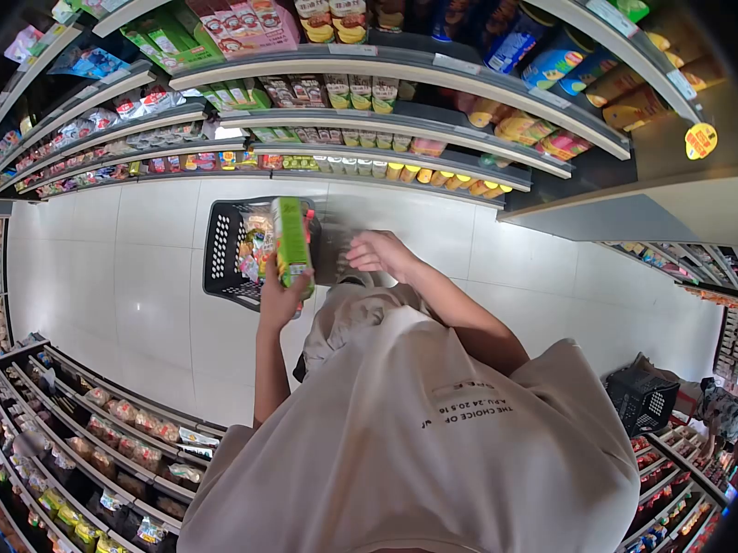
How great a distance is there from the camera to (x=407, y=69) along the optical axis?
46.3 centimetres

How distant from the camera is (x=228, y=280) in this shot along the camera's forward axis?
1.137m

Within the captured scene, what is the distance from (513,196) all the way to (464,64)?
3.156 feet

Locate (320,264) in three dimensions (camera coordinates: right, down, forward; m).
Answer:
(-0.249, -0.065, 1.441)

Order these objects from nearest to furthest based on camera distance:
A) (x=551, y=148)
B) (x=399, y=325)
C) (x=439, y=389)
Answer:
(x=439, y=389) → (x=399, y=325) → (x=551, y=148)

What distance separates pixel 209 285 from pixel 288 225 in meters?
0.683

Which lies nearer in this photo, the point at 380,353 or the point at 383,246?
the point at 380,353

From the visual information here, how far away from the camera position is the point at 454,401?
23.3cm

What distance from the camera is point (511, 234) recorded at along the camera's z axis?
4.748 ft

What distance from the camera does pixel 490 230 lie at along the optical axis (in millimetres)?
1445

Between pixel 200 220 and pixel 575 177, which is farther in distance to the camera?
pixel 200 220

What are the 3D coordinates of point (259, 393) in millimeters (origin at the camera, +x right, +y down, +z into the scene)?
(-180, 192, 415)

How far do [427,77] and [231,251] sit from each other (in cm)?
104.1

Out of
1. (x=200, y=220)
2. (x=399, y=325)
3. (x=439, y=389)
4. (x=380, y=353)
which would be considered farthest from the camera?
(x=200, y=220)

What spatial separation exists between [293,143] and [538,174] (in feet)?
3.260

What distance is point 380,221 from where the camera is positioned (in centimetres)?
144.9

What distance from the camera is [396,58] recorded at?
1.451 feet

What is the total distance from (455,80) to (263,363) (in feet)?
2.148

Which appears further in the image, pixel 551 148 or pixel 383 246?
pixel 551 148

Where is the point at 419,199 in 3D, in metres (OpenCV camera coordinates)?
(0.267, -0.408, 1.444)

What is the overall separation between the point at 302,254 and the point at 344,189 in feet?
3.314

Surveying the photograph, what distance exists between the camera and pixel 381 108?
688mm

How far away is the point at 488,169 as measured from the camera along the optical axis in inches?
41.22
